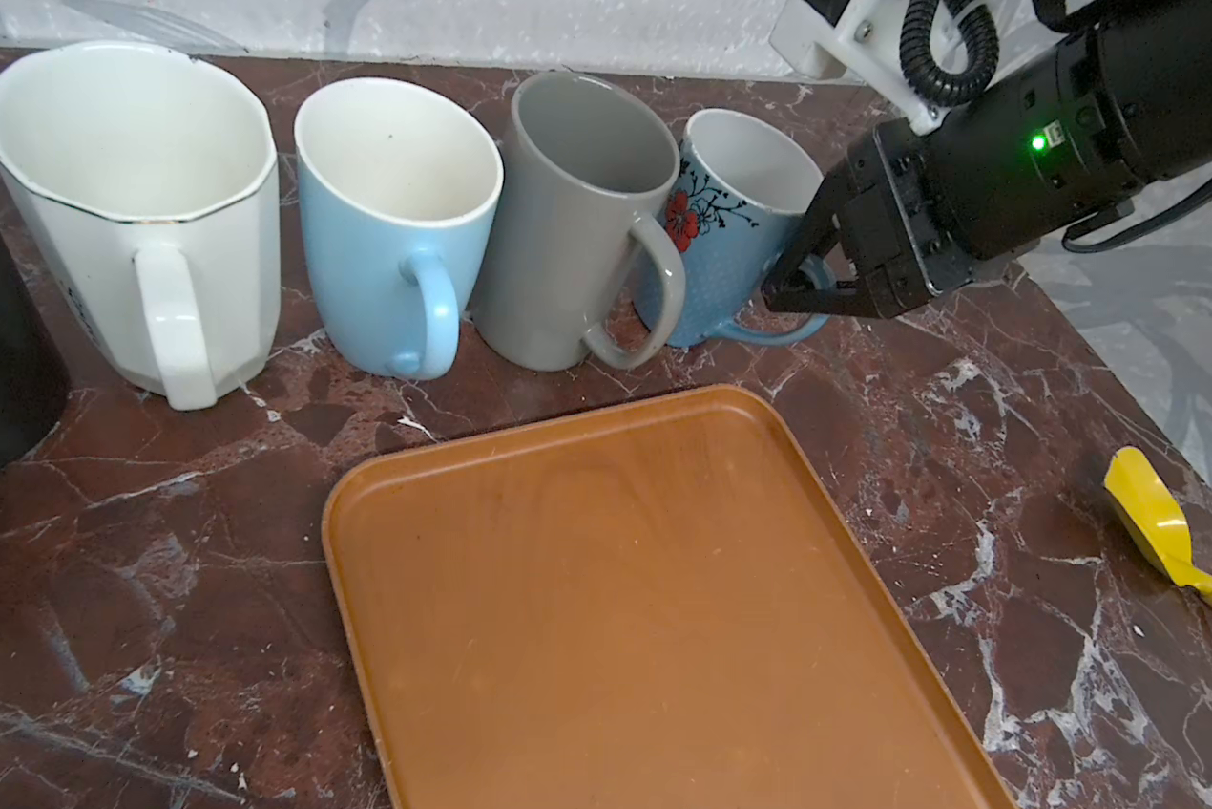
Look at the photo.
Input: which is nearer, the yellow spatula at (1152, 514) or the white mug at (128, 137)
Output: white mug
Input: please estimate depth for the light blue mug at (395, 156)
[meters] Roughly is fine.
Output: 0.30
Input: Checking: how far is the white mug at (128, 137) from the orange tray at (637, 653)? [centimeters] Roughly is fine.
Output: 29
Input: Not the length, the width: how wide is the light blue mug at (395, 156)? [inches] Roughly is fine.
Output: 3
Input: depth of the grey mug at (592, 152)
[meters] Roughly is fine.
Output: 0.33
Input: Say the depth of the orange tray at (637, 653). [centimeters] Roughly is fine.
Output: 30
